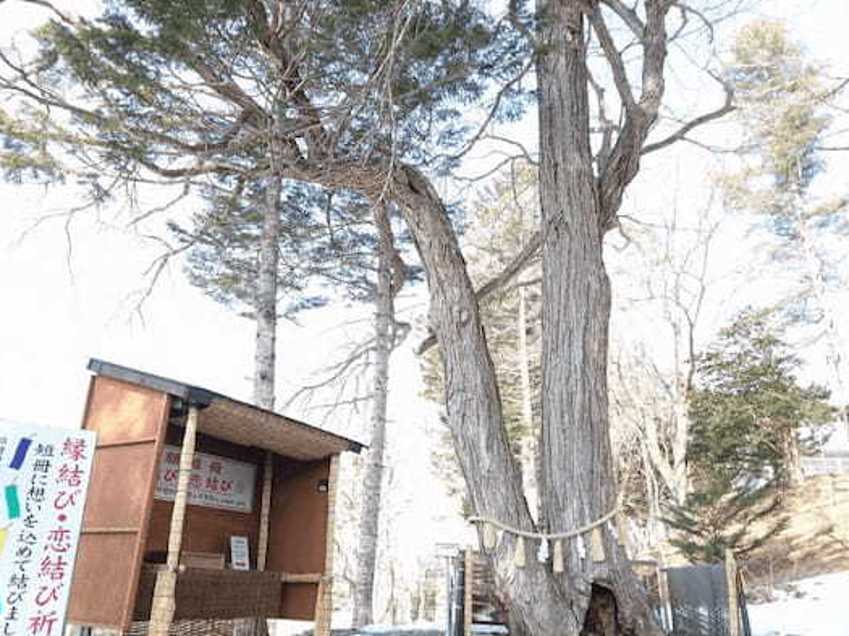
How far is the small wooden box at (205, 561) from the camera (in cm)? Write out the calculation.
Edge pixels: (180, 559), (225, 561)
True size ~ 35.3 cm
Size in the image = sqrt((225 - 180)**2 + (561 - 559)**2) = 45 px
Focal length ~ 610 px
Distance = focal length * true size / size in the image = 610 * 35.3 / 45 = 478.5 cm
